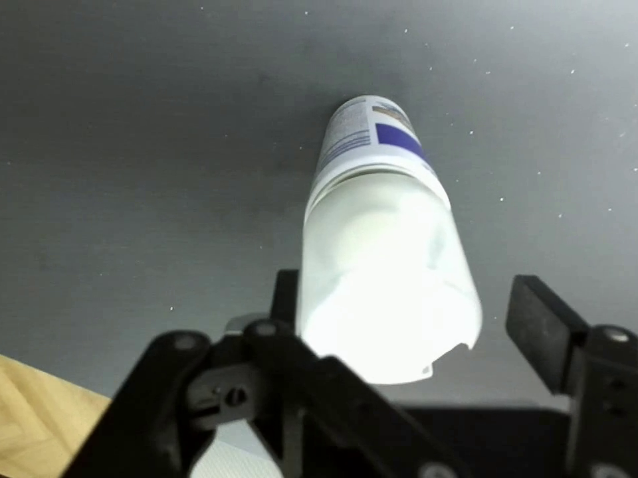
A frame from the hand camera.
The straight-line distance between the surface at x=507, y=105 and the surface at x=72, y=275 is 36.9 cm.
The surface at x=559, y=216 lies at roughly 36.5 cm from the camera.
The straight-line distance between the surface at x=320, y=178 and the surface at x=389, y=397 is 31.2 cm.
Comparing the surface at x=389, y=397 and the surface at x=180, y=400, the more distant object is the surface at x=389, y=397.
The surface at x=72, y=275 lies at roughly 41.5 cm from the camera.
